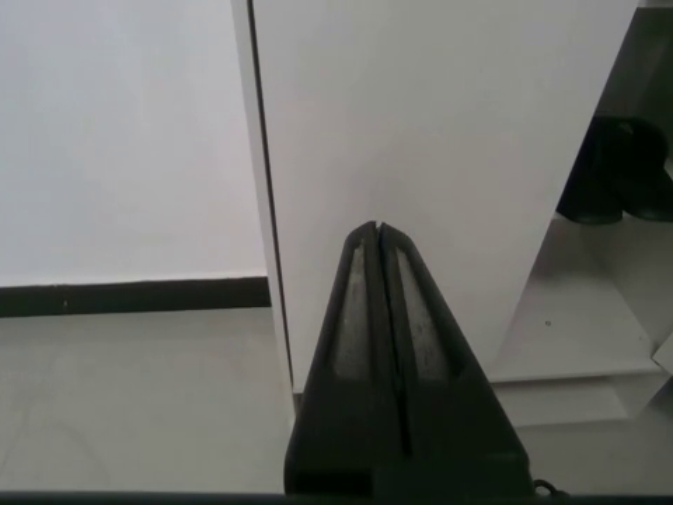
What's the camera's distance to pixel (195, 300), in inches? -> I'd say 34.4 inches.
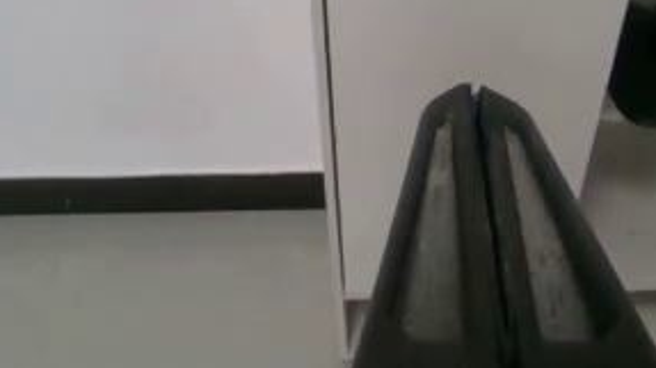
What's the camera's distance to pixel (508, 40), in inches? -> I'd say 25.7 inches.
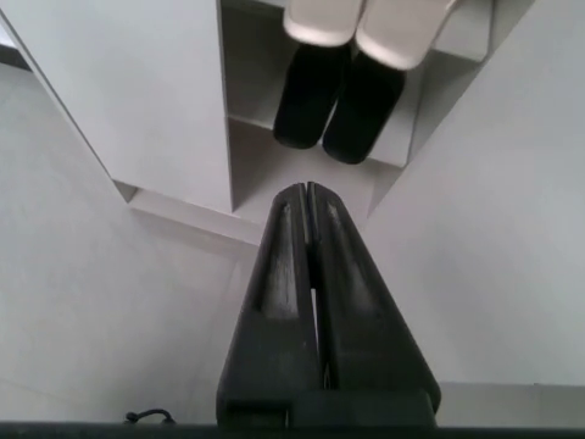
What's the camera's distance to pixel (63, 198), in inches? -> I'd say 42.4 inches.
